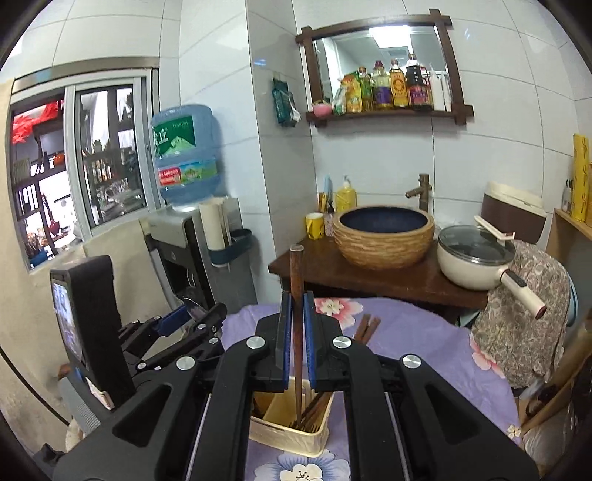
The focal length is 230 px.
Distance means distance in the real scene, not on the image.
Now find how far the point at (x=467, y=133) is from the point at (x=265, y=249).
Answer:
1019 mm
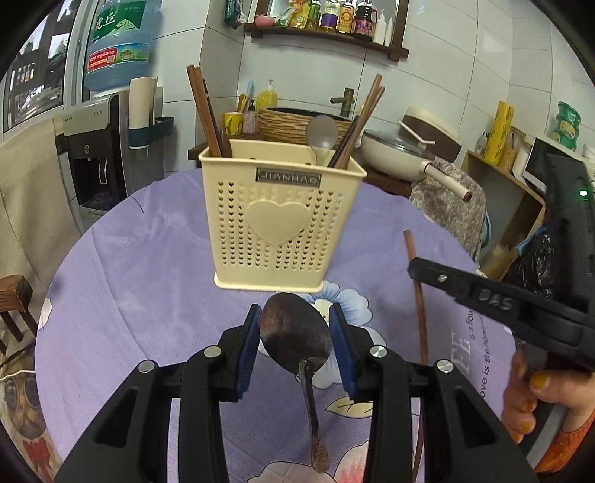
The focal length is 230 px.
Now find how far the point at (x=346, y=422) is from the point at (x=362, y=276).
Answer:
193 mm
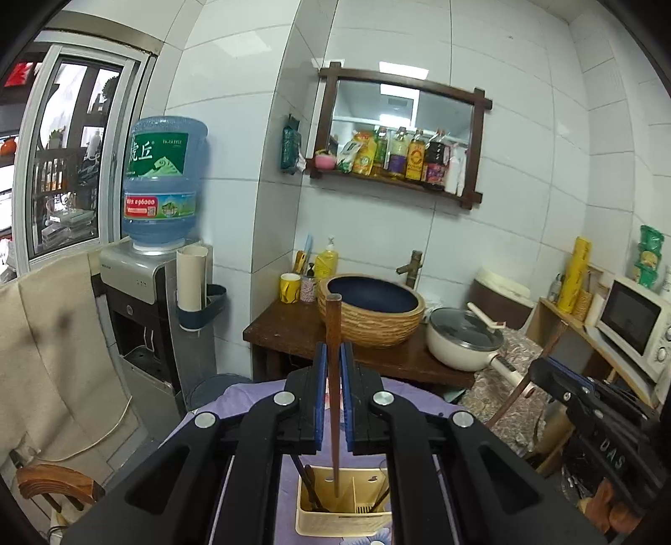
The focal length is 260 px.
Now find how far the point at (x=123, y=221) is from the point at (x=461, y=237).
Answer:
1294 mm
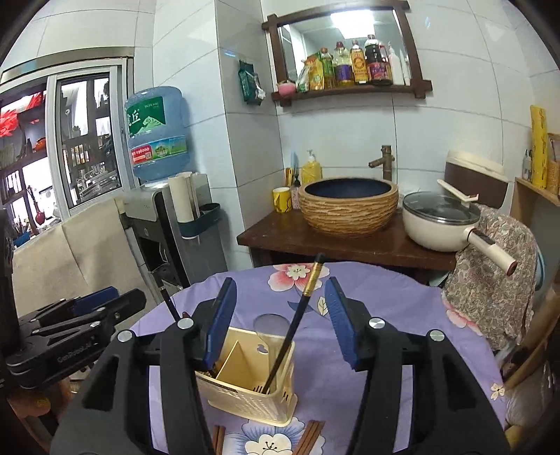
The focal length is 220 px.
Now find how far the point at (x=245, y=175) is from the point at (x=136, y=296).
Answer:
781 mm
